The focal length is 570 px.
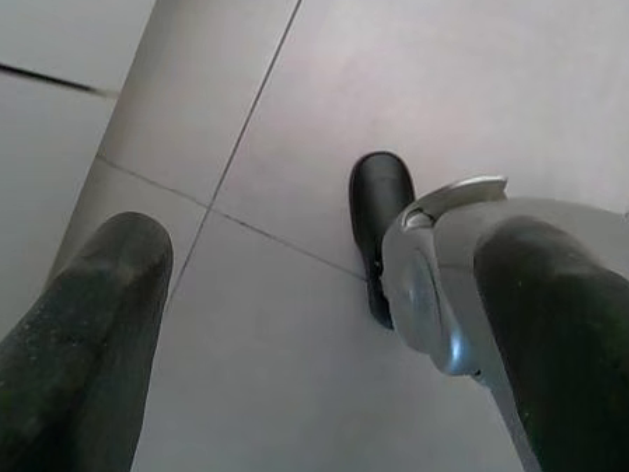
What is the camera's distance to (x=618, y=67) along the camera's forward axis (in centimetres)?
59.3

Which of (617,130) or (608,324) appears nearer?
(608,324)

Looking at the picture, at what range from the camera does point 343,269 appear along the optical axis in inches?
24.92

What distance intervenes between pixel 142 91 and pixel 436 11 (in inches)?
12.70

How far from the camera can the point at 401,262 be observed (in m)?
0.351

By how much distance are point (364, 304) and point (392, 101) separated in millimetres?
223

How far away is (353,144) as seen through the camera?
610mm

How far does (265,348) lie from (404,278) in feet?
1.095

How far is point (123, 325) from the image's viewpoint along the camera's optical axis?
70 millimetres

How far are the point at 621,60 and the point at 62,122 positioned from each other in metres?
0.552

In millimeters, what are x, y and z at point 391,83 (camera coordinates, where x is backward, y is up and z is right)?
(-598, 161, 81)

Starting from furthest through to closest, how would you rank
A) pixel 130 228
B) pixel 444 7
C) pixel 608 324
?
1. pixel 444 7
2. pixel 130 228
3. pixel 608 324

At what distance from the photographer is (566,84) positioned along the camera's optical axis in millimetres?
596

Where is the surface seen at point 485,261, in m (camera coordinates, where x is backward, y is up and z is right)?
(-0.105, -0.004, 0.031)

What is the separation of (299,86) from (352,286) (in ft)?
0.738

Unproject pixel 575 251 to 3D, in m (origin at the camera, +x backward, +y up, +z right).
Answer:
(-0.087, -0.002, 0.039)

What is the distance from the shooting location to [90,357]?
0.205 feet

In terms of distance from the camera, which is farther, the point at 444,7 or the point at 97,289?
the point at 444,7

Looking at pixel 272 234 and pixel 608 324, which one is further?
pixel 272 234

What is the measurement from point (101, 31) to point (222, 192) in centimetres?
21.8

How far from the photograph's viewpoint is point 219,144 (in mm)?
614

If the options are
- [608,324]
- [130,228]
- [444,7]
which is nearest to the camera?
[608,324]

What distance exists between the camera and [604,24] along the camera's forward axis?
58.6cm
